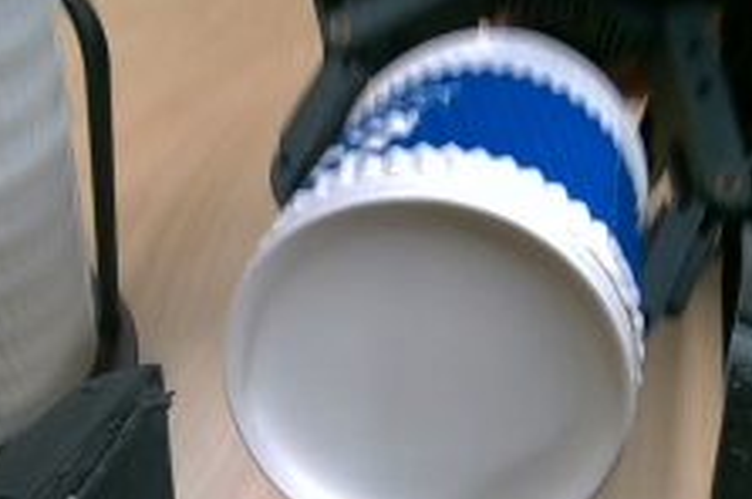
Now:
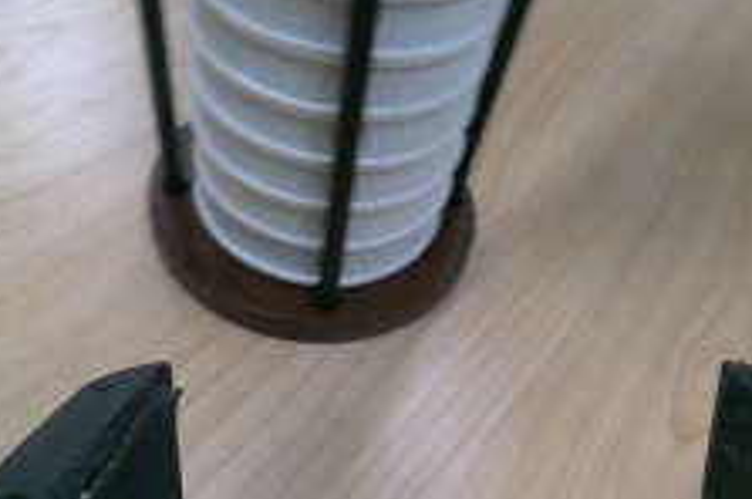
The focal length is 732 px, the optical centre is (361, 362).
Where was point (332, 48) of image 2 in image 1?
out of view
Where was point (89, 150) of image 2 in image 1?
out of view
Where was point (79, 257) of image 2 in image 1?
out of view
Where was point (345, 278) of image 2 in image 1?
out of view
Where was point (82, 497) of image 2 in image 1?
on the gripper
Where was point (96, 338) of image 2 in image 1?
out of view
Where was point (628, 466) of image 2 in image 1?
out of view
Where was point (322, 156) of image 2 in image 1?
out of view
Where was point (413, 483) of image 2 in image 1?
out of view
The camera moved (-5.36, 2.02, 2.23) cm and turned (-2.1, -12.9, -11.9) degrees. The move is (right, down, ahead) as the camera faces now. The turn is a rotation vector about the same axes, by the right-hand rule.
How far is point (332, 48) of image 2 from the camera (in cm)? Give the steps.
In image 1: out of view, so can't triangulate
Estimated depth: about 15.3 cm
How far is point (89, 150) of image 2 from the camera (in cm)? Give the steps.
In image 1: out of view, so can't triangulate
Estimated depth: about 24.9 cm
